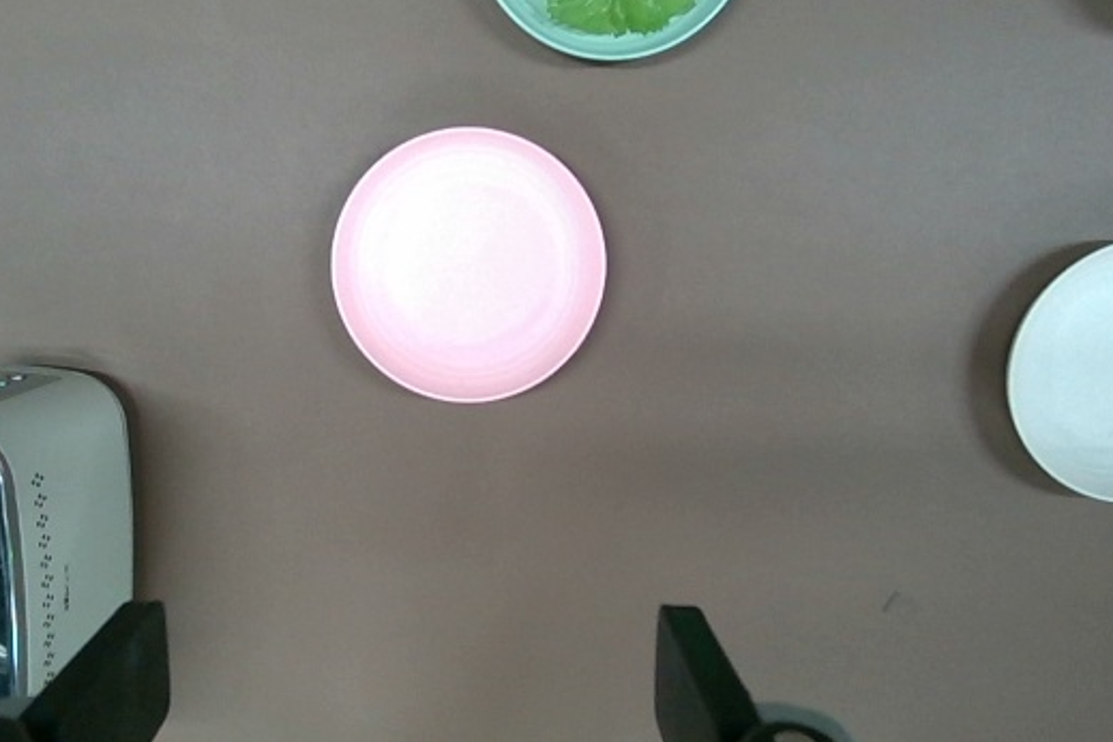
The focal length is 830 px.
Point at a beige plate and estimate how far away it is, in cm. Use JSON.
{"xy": [1084, 372], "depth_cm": 61.0}
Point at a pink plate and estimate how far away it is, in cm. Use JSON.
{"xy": [470, 262], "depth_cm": 63.0}
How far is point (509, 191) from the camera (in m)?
0.622
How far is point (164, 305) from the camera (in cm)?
64.7
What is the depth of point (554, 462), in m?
0.655
